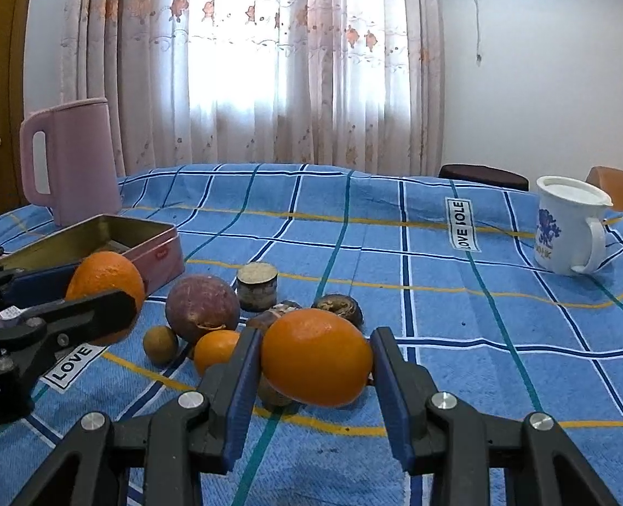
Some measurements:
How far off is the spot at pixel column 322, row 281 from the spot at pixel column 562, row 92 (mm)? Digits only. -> 2419
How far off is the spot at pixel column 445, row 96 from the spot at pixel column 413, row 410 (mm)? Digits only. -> 2708
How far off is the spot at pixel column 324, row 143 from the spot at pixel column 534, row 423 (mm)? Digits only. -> 1644
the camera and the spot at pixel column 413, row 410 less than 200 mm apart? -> Yes
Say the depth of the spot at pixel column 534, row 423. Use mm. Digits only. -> 61
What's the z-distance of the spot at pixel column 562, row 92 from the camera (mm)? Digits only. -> 1620
